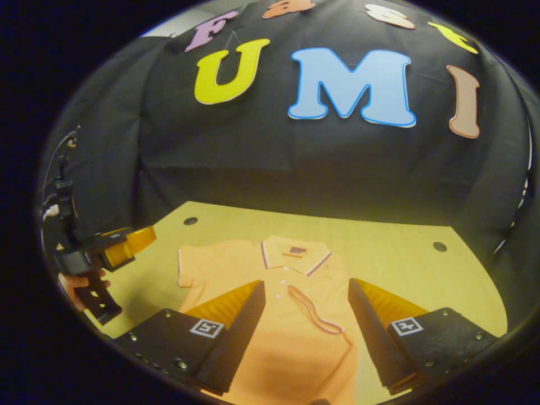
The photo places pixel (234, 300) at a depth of 113mm.
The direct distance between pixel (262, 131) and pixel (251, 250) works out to 374mm.
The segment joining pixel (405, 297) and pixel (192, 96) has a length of 928mm.
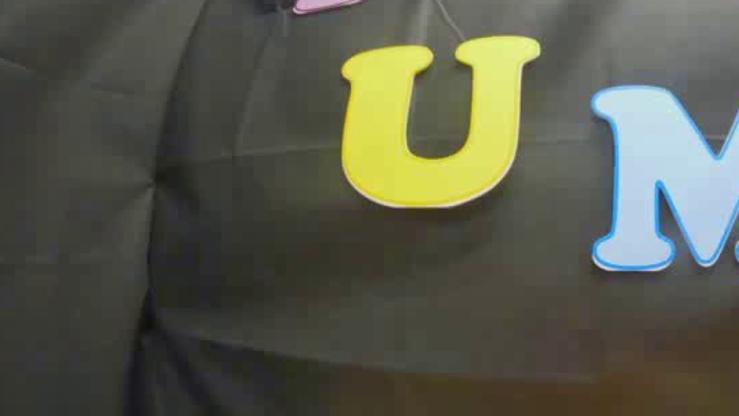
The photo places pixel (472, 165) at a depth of 688mm.
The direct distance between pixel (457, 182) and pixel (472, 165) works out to 39mm.
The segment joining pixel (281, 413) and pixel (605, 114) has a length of 837mm.
